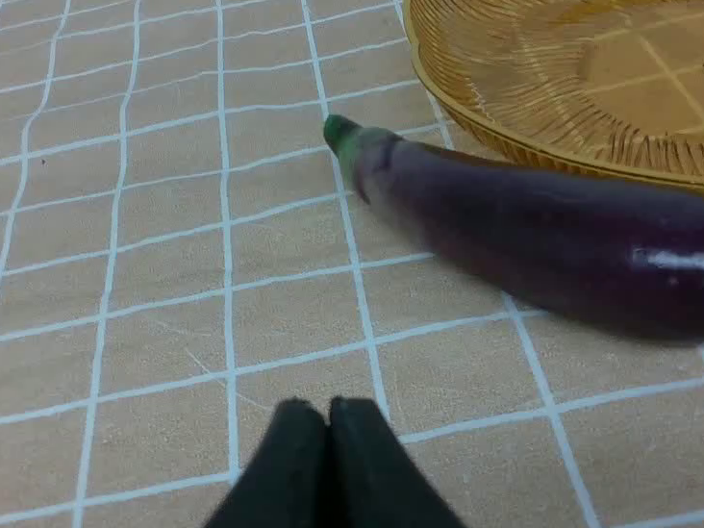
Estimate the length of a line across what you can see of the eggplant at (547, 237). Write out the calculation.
True size ≈ 4.2 cm
Edge pixels: (533, 305), (561, 172)
Size in pixels = √((561 − 533)² + (305 − 172)²) = 136 px
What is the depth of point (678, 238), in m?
0.234
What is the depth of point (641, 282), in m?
0.238
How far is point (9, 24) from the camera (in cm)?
53.6
